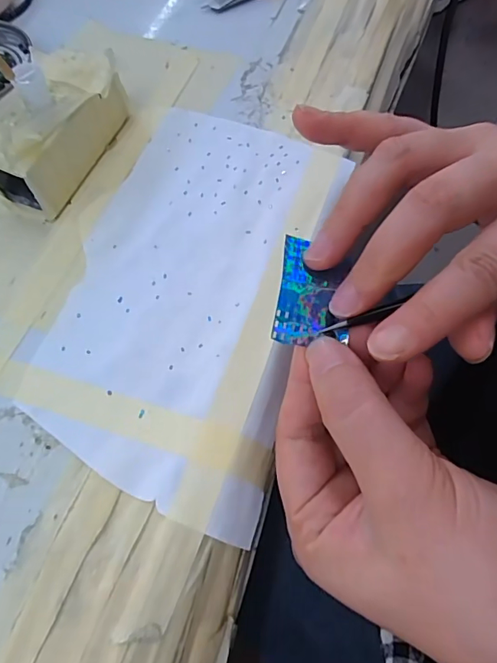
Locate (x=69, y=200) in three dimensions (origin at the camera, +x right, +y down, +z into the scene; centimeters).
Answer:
(-8.9, -6.6, 23.4)

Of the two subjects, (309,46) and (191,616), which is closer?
(191,616)

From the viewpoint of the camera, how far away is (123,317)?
0.678 ft

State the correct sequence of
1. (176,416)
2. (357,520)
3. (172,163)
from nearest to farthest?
1. (357,520)
2. (176,416)
3. (172,163)

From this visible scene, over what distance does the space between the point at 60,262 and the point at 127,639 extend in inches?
6.04

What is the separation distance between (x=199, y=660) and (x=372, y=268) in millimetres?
142

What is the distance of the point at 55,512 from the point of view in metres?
0.176

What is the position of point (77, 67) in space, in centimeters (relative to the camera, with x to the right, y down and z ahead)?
(-8.4, -13.0, 22.6)

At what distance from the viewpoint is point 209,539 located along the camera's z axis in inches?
6.65

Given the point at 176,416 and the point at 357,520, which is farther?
the point at 176,416

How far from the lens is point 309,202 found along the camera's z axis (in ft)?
0.727

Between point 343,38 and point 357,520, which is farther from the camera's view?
point 343,38

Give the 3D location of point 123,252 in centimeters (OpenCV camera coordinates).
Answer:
(-5.8, -3.8, 21.9)

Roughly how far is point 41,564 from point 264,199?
0.175 m

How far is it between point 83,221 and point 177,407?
106 mm

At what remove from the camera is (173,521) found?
0.555 ft

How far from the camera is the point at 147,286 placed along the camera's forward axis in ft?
0.695

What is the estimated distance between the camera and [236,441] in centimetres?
18.1

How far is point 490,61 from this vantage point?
1.530 metres

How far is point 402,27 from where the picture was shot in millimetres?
276

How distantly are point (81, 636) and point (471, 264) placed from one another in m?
0.171

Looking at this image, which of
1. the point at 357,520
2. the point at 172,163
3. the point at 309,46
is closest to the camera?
the point at 357,520
